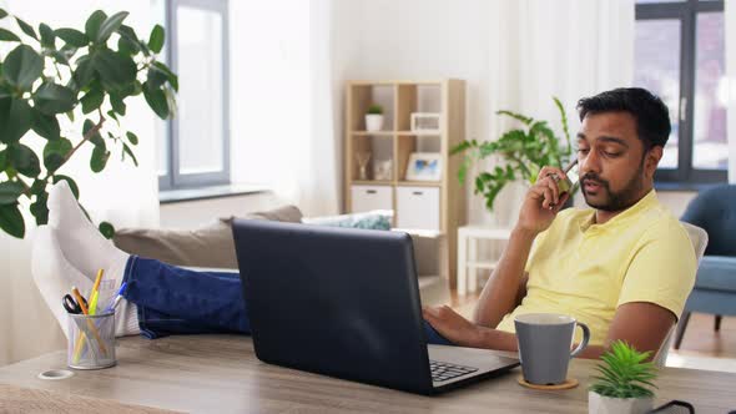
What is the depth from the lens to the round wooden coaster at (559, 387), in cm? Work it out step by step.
Edge pixels: (517, 382), (577, 385)
Actual size across the line of sight: about 9.0 cm
Size in pixels = sqrt((577 - 517)^2 + (385 - 382)^2) = 60 px
Focal length: about 990 px
Depth = focal length * actual size / size in pixels = 990 * 9.0 / 60 = 148.5 cm
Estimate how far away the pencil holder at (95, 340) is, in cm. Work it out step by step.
Edge pixels: (91, 314), (91, 369)
Actual size across the line of sight: about 9.2 cm
Size in pixels = 369 - 314 = 55 px
Depth = focal length * actual size / size in pixels = 990 * 9.2 / 55 = 165.6 cm
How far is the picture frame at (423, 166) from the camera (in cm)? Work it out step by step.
Edge pixels: (406, 167), (441, 167)
Actual size across the line of sight: about 23.5 cm
Size in pixels = 441 - 406 = 35 px
Depth = focal length * actual size / size in pixels = 990 * 23.5 / 35 = 664.7 cm
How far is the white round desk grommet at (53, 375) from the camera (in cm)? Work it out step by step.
Edge pixels: (37, 375), (73, 374)
Actual size across the line of sight: about 5.7 cm
Size in pixels = sqrt((73 - 37)^2 + (375 - 374)^2) = 36 px
Depth = focal length * actual size / size in pixels = 990 * 5.7 / 36 = 156.8 cm
